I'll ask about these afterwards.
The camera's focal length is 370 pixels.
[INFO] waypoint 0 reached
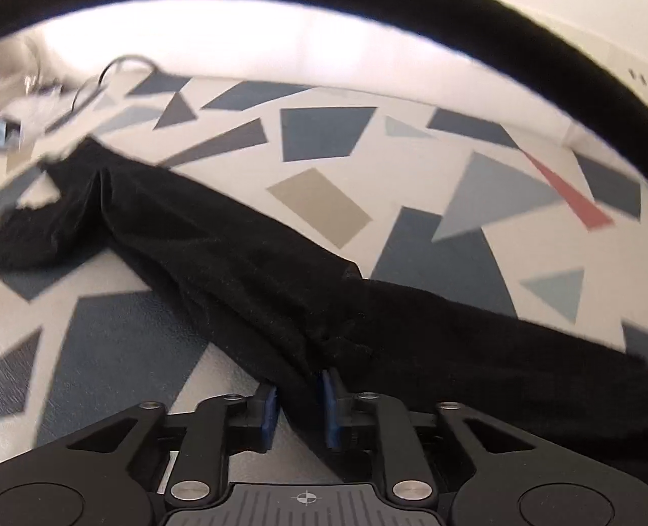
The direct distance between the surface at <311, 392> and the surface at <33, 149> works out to twenty-one inches.
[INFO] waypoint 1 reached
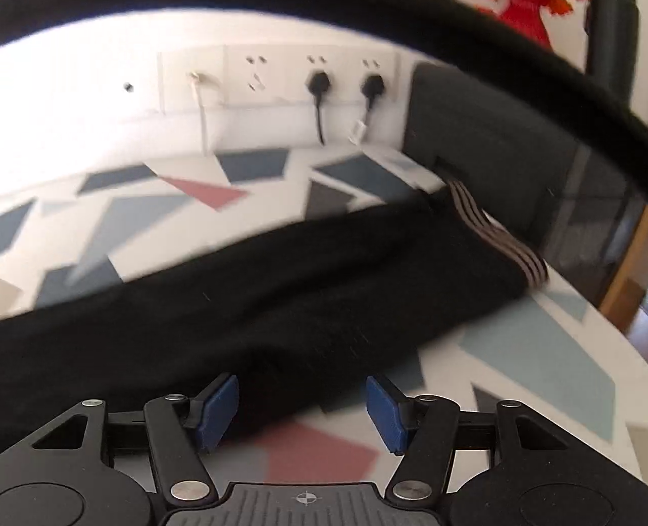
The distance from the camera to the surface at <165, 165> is fifteen inches.
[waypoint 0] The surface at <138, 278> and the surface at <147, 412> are five inches apart.
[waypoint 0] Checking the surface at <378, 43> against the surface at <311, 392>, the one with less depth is the surface at <311, 392>.
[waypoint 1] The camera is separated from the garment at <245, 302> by eight inches.
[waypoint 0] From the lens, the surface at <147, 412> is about three inches away.
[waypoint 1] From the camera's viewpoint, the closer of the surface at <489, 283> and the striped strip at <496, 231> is the surface at <489, 283>.
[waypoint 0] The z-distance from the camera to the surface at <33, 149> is fifteen inches.
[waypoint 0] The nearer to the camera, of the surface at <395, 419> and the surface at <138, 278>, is the surface at <395, 419>.
